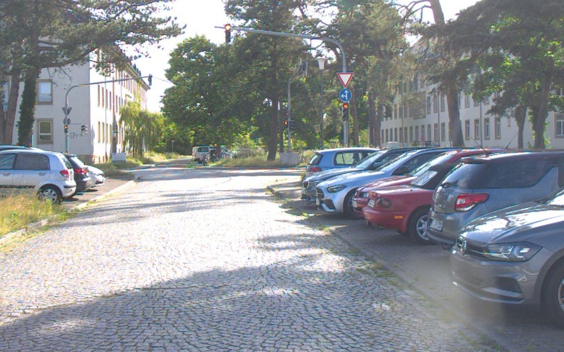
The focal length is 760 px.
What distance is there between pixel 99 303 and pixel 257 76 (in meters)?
57.8

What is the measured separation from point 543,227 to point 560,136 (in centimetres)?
7049

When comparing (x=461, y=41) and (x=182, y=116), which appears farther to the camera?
(x=182, y=116)

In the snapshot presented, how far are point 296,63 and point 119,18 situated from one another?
77.1 ft

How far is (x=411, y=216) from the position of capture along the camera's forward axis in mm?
12420

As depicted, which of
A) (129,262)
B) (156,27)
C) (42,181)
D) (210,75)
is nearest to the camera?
(129,262)

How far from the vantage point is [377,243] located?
1267 cm

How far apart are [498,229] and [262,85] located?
2247 inches

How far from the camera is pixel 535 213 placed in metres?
7.42

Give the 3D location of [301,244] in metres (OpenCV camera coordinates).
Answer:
(0.31, 1.06, 12.48)

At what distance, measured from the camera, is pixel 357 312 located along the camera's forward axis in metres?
7.36

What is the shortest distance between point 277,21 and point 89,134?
20572mm

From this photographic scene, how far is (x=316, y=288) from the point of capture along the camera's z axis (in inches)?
339

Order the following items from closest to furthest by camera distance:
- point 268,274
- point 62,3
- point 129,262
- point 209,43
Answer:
point 268,274 < point 129,262 < point 62,3 < point 209,43

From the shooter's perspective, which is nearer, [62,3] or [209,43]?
[62,3]

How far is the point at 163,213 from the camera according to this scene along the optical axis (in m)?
18.1

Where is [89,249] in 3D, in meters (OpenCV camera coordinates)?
(-3.02, 1.10, 11.80)

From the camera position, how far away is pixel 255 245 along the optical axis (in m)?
12.1

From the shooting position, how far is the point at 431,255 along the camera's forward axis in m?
11.3

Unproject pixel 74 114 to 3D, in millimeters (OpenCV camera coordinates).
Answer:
(-19067, -5364, 68480)

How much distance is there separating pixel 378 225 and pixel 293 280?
390cm

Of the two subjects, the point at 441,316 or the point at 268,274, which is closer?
the point at 441,316

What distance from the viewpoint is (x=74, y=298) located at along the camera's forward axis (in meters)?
7.83
